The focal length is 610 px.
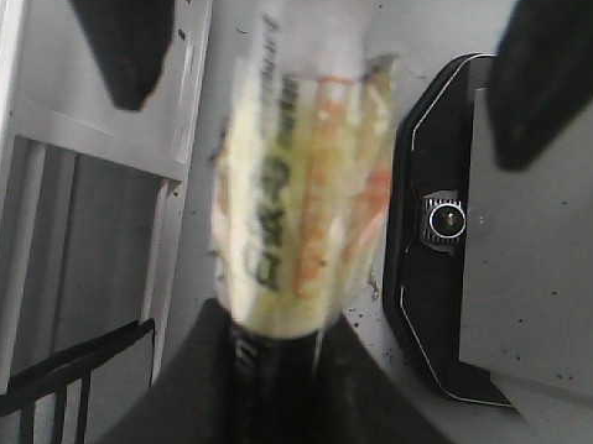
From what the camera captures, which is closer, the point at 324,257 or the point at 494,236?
the point at 324,257

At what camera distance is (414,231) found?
895 millimetres

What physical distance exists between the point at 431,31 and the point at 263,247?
1.008 m

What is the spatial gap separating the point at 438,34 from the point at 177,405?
102.3 cm

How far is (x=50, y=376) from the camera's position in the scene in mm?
403

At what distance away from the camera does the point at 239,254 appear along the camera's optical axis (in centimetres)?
8.8

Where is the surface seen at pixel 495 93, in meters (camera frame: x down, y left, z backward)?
(-0.017, -0.026, -0.079)

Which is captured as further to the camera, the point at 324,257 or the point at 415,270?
the point at 415,270

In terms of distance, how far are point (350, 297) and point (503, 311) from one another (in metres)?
0.659

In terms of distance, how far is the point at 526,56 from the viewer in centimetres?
7.2

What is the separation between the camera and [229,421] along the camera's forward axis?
3.80 inches

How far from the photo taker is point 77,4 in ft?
0.235

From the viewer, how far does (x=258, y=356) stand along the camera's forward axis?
0.307ft

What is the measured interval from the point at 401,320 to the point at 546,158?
36.6 centimetres

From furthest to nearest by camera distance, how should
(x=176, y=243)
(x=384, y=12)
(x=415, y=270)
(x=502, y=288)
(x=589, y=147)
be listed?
(x=384, y=12)
(x=415, y=270)
(x=502, y=288)
(x=176, y=243)
(x=589, y=147)

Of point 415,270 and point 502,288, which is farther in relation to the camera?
point 415,270

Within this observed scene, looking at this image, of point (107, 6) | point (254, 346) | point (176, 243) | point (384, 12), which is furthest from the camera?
point (384, 12)

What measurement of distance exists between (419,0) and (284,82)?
1.027 m

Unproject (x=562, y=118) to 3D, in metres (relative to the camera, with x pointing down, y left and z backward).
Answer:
(-0.013, -0.032, -0.075)

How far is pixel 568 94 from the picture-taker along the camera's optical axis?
0.235 feet

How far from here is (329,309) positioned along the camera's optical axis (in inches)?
3.71

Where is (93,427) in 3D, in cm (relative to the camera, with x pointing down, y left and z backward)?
(15.1, 15.0, -46.3)
